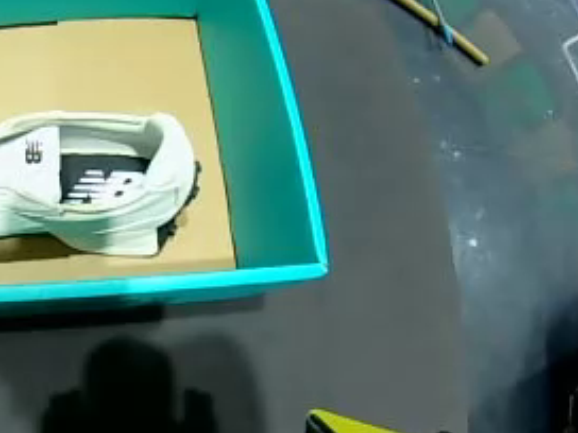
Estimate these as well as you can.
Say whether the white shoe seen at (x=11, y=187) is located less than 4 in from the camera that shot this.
No.
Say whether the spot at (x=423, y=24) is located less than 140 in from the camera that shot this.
Yes.
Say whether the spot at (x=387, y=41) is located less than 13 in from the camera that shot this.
No.
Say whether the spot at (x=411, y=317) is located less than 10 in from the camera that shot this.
No.
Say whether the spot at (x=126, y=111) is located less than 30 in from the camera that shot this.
Yes.
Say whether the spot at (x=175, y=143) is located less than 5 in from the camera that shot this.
No.
